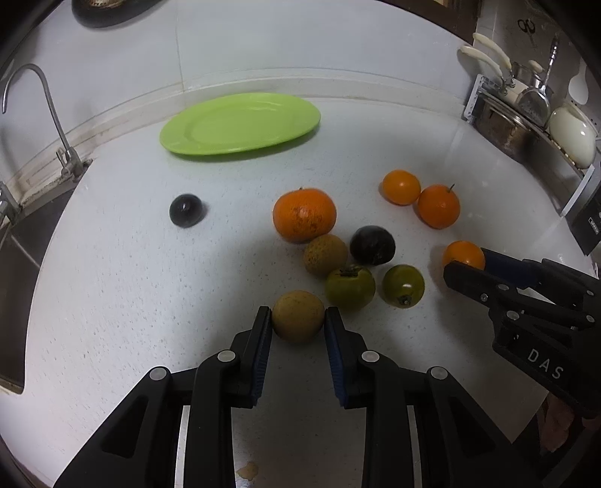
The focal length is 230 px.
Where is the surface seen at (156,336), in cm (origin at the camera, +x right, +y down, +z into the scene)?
(-8.9, 5.2, 11.9)

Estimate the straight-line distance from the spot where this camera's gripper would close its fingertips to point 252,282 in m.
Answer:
0.036

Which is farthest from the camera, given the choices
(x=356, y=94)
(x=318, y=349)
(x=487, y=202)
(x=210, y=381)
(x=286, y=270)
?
(x=356, y=94)

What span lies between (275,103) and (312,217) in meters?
0.277

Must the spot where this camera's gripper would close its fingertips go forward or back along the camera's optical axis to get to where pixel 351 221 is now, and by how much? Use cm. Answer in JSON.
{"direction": "forward", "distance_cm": 5.0}

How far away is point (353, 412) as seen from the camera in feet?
0.333

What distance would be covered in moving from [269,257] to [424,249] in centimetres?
12.3

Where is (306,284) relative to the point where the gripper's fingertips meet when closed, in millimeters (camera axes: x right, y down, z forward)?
(6, -16, 16)

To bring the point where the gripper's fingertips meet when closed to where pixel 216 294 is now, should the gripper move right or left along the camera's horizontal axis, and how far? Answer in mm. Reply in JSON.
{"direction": "left", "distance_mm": 51}

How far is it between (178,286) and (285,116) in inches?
10.45

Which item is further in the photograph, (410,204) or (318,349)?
(410,204)

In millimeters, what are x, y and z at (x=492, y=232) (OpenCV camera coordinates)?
(216, -25, 189)

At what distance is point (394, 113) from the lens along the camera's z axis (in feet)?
1.188

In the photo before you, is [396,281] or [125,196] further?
[125,196]

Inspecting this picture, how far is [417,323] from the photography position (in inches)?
5.22

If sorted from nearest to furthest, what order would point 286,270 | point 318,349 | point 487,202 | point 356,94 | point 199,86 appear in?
point 318,349, point 286,270, point 487,202, point 199,86, point 356,94

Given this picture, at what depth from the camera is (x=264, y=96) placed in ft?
1.040

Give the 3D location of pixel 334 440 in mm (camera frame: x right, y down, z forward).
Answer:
(19, 99, 92)

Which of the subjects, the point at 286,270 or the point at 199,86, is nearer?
the point at 286,270

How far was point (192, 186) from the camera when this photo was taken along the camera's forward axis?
20.0 centimetres

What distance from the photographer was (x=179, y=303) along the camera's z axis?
13.3 cm

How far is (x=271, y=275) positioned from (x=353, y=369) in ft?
0.296

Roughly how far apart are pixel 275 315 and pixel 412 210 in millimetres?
164

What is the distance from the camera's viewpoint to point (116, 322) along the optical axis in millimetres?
120

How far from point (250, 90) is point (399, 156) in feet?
0.937

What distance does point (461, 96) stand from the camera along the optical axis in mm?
412

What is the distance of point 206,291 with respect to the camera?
0.140 metres
